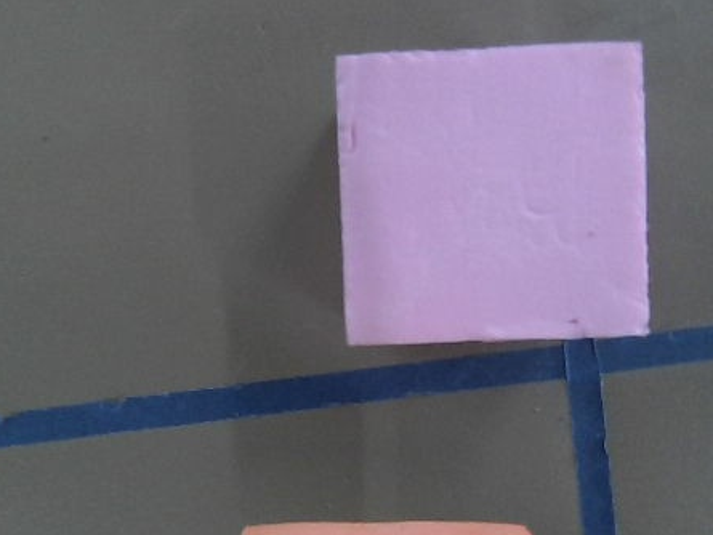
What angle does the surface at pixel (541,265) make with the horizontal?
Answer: 1 degree
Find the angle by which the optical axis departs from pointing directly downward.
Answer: 2 degrees
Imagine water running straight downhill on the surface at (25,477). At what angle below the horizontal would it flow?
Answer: 0 degrees
